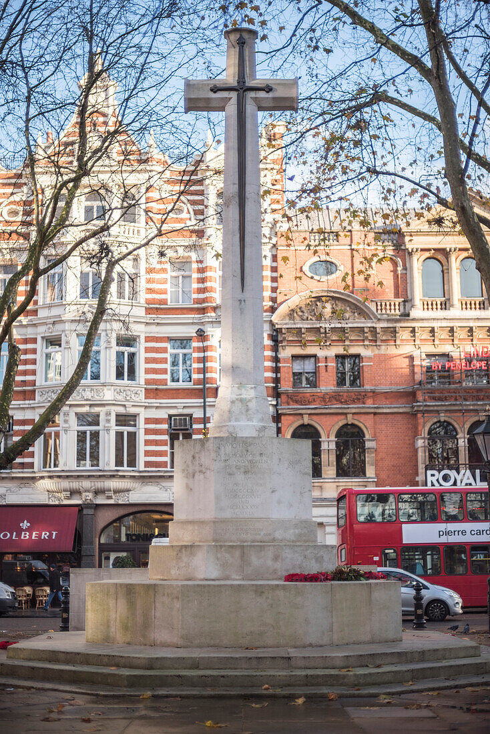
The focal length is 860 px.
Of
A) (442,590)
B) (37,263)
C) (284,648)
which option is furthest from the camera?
(442,590)

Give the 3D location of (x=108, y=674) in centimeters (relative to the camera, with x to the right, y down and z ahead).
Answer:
(-154, 347, 973)

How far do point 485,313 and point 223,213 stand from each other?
2749cm

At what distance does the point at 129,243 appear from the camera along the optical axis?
38156 mm

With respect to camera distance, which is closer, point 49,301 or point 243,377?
point 243,377

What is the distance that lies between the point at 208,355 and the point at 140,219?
7.31m

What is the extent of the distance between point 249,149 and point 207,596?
22.5 ft

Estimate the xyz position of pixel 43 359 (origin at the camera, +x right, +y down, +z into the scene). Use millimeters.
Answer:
(-9025, -313, 38594)

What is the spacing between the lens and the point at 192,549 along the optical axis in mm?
11836

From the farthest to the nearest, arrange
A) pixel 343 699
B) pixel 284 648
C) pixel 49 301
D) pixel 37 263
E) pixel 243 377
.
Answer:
pixel 49 301
pixel 37 263
pixel 243 377
pixel 284 648
pixel 343 699

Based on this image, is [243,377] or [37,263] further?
[37,263]

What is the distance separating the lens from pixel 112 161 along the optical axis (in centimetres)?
4038

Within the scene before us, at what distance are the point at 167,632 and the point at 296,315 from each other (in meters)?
28.8

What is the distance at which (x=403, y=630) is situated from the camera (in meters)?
15.3

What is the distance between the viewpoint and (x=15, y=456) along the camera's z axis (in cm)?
1783

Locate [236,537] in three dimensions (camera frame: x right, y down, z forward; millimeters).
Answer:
(-116, 2369, 11992)

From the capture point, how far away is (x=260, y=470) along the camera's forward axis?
482 inches

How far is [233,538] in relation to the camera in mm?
11992

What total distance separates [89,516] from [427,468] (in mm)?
14563

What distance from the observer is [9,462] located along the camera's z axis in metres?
17.9

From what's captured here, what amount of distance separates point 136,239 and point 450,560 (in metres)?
19.5

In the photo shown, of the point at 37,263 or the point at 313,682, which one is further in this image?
the point at 37,263

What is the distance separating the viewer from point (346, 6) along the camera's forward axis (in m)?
15.6
